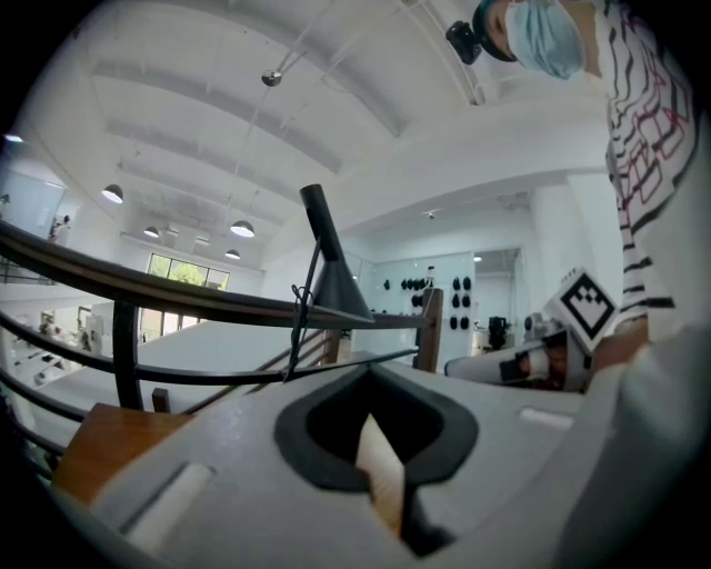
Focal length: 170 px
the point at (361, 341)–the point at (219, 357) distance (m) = 3.05
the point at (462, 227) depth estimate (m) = 3.13
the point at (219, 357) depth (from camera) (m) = 1.29
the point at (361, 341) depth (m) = 3.91
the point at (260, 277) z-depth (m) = 5.99
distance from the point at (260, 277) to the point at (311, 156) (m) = 5.03
